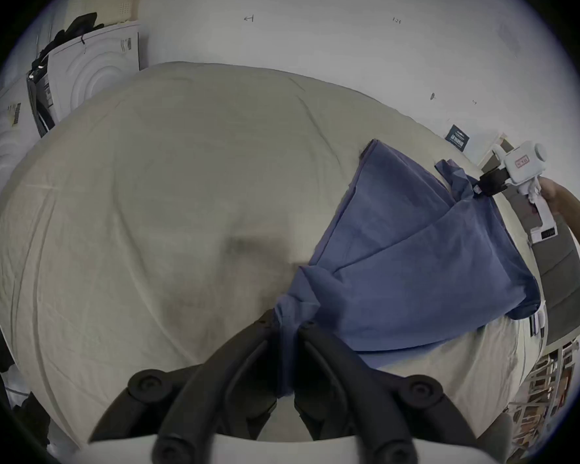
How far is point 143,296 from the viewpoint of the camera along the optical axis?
3.79 inches

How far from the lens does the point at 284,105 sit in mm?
299

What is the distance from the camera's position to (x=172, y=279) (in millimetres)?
110

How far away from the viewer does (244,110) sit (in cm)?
25.7

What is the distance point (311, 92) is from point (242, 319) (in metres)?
0.548

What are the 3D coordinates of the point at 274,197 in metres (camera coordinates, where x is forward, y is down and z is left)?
(0.165, -0.031, 0.014)

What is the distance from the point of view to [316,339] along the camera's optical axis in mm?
77

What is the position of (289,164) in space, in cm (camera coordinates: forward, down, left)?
(19.5, -7.3, 0.1)

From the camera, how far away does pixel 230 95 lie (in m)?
0.295

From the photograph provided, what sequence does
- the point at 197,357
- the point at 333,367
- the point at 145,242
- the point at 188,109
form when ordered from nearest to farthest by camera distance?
1. the point at 333,367
2. the point at 197,357
3. the point at 145,242
4. the point at 188,109

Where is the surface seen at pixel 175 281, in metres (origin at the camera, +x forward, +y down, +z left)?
(0.109, 0.034, 0.078)

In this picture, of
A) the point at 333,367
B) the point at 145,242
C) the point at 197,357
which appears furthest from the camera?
the point at 145,242

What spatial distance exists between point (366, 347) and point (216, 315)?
0.130m

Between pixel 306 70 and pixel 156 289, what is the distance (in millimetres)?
1011

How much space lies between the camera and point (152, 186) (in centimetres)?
14.3

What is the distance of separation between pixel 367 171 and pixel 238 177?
165 mm

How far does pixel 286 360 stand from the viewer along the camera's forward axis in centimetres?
8.5

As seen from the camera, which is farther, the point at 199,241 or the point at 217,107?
the point at 217,107

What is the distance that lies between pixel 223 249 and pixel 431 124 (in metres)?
1.225

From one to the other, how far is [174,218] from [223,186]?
0.052 m

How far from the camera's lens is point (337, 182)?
198 millimetres

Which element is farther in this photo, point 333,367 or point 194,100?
point 194,100
